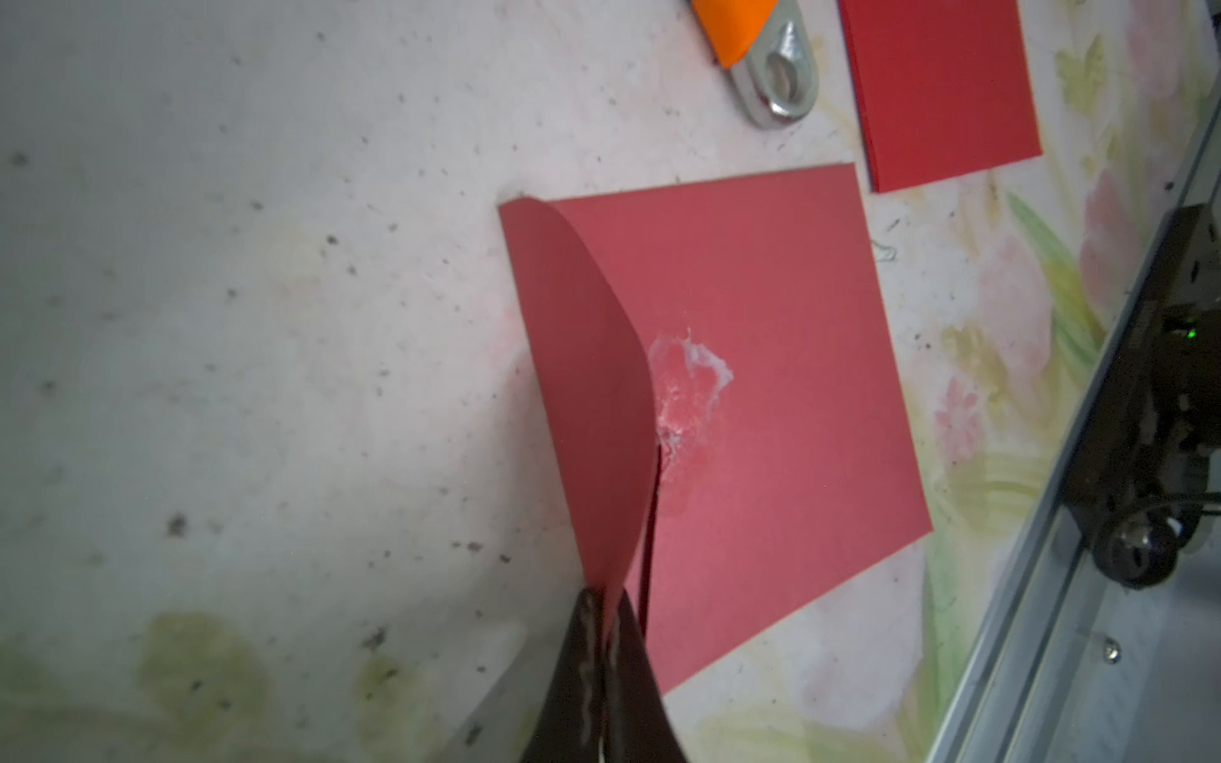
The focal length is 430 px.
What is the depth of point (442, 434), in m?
0.09
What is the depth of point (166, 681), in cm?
6.9
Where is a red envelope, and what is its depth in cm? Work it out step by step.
Pixel: (701, 297)
Opposite edges: (675, 186), (775, 621)
Apparent span = sqrt((775 - 675)^2 + (621 - 186)^2) = 446 px
Physical span: about 11.4 cm
Distance from the camera = focal length * physical span / apparent span = 430 * 11.4 / 446 = 11.0 cm
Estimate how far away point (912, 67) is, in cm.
14.4
